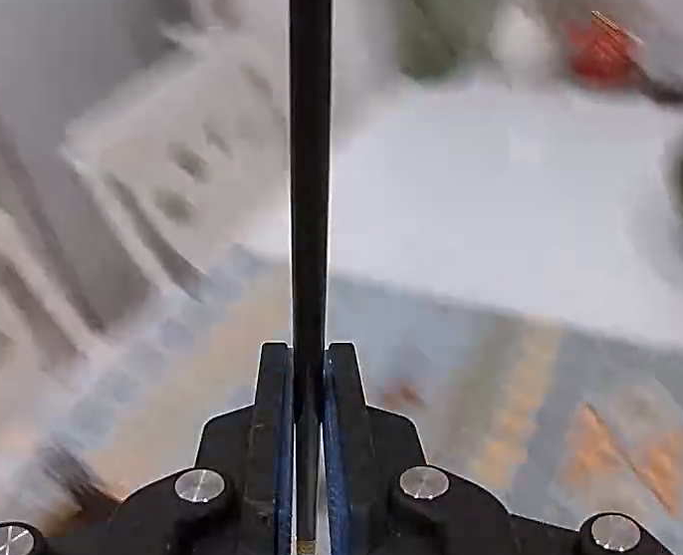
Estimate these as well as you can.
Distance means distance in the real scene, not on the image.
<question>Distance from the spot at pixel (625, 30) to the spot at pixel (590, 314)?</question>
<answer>54.4 centimeters</answer>
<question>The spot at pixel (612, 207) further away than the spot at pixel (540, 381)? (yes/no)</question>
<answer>yes</answer>
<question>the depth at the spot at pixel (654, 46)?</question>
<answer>78.6 centimeters</answer>
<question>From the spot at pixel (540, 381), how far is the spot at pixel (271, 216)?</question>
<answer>38.2 centimeters</answer>
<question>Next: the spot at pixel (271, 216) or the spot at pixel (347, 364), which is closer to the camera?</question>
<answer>the spot at pixel (347, 364)</answer>
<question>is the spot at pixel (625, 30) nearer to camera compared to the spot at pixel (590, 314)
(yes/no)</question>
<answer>no</answer>
